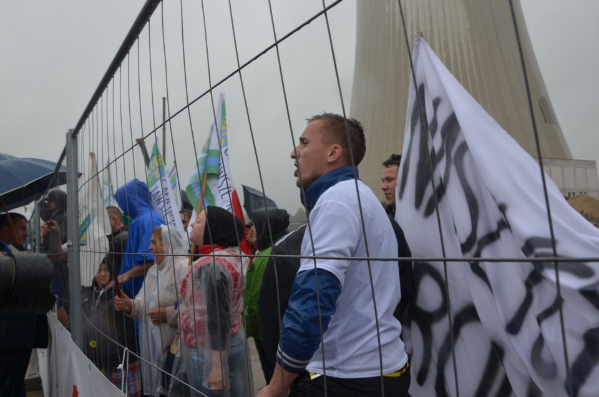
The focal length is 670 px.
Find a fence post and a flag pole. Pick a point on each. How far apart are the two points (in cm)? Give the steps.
Fence post: pixel (73, 240), depth ~ 397.0 cm
Flag pole: pixel (197, 211), depth ~ 347.7 cm
Offset across the image ~ 82.9 cm
Depth offset = 397.0 - 347.7 = 49.3 cm
Straight-line distance = sqrt(offset across the image**2 + depth offset**2) = sqrt(82.9**2 + 49.3**2) = 96.5 cm
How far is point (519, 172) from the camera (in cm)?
195.4
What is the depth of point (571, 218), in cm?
189.8
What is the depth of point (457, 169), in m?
2.100
